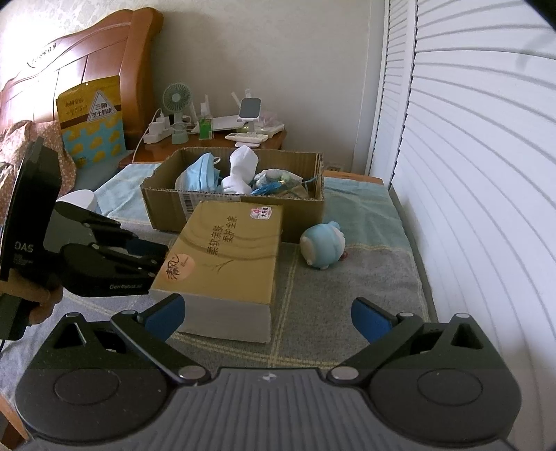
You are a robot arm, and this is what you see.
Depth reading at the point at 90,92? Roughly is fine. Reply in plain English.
Approximately 63 cm.
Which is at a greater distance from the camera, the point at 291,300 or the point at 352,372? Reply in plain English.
The point at 291,300 is farther.
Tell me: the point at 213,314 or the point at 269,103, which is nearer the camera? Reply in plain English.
It's the point at 213,314.
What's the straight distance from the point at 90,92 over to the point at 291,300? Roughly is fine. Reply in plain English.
Roughly 94 cm in a straight line.
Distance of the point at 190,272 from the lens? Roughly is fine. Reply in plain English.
Around 20 cm.
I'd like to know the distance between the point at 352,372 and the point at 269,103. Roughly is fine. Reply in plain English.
About 101 cm, straight-line.
